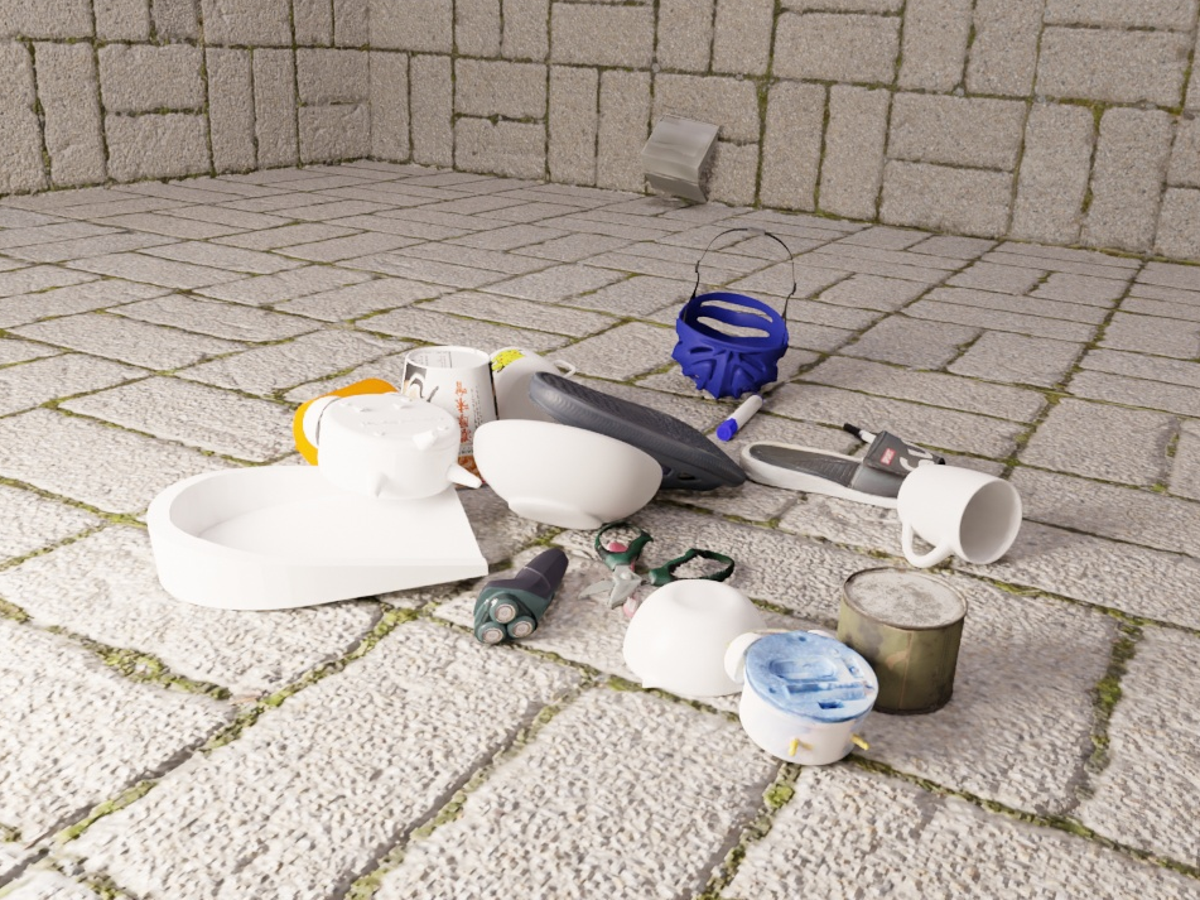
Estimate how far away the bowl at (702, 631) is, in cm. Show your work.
Edges: (627, 627), (764, 627)
Actual size across the view ≈ 10.4 cm
Size in the image = 764 − 627 = 137 px
Focal length ≈ 1160 px
Distance = focal length × actual size ÷ size in the image = 1160 × 10.4 ÷ 137 = 88.1 cm
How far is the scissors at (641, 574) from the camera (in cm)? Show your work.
Edges: (596, 531), (732, 574)
Actual size across the view ≈ 11.8 cm
Size in the image = √((732 − 596)² + (574 − 531)²) = 143 px
Distance = focal length × actual size ÷ size in the image = 1160 × 11.8 ÷ 143 = 95.7 cm
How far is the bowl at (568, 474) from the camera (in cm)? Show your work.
Edges: (472, 447), (658, 490)
Actual size across the view ≈ 17.5 cm
Size in the image = √((658 − 472)² + (490 − 447)²) = 191 px
Distance = focal length × actual size ÷ size in the image = 1160 × 17.5 ÷ 191 = 106.3 cm
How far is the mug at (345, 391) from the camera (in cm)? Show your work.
Edges: (301, 455), (385, 380)
Actual size across the view ≈ 12.0 cm
Size in the image = √((385 − 301)² + (455 − 380)²) = 113 px
Distance = focal length × actual size ÷ size in the image = 1160 × 12.0 ÷ 113 = 123.2 cm
